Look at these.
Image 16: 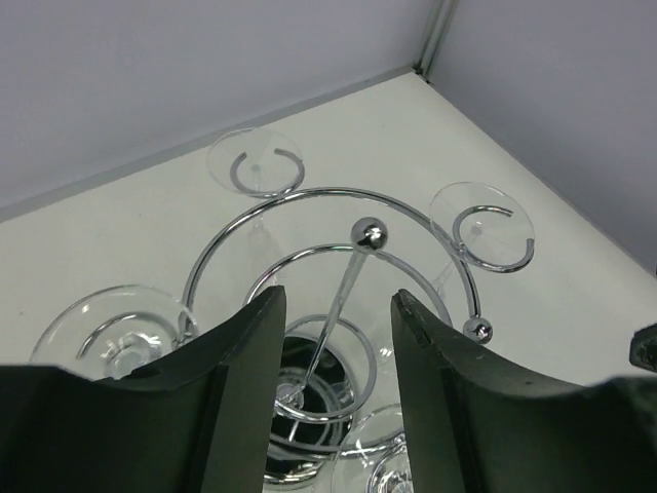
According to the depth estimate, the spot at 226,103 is 58 centimeters from the camera.
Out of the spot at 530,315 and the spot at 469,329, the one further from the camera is the spot at 530,315.
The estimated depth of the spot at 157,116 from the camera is 52 centimeters.
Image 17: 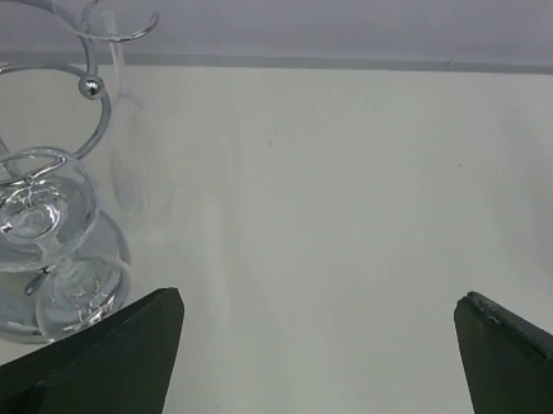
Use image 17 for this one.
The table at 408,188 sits 60 centimeters from the camera.
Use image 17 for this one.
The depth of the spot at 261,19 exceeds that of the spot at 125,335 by 54 centimeters.
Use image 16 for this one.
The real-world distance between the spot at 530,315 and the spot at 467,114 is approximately 43 centimeters.
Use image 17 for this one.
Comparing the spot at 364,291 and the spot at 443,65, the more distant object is the spot at 443,65.
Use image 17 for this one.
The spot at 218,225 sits 54 centimeters from the camera.
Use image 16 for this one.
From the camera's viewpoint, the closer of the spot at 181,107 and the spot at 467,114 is the spot at 181,107.
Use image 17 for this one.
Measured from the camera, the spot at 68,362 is 9 centimeters away.
